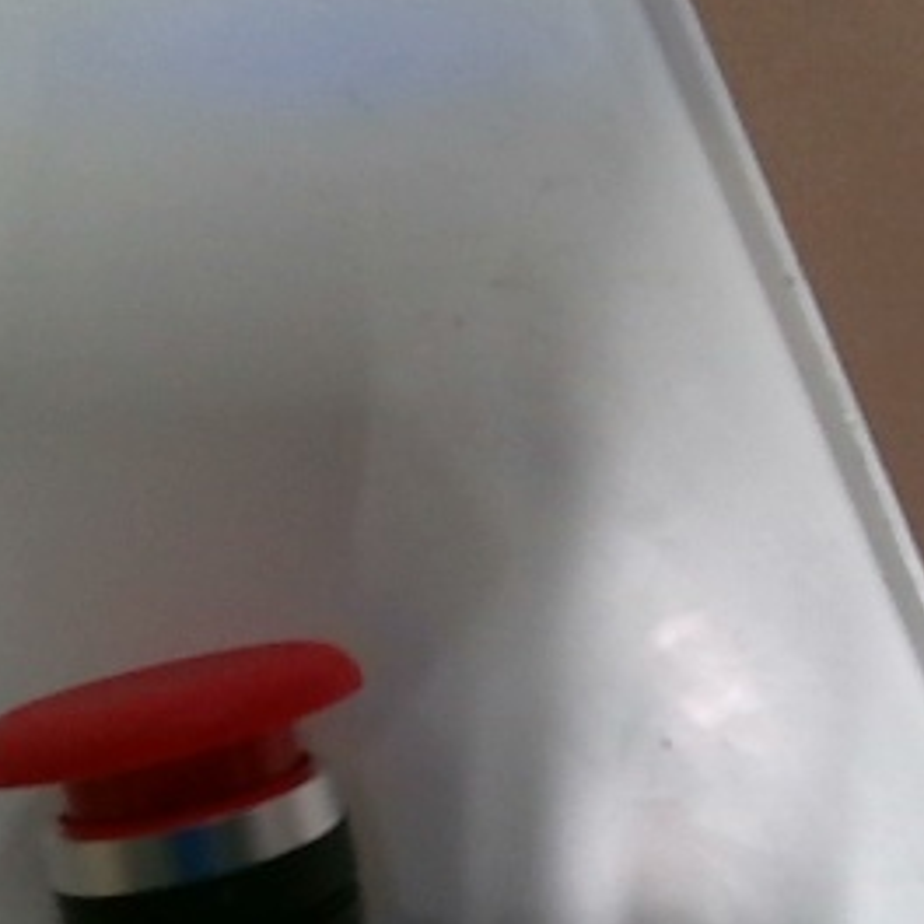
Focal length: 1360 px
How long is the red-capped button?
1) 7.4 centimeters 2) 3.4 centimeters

2

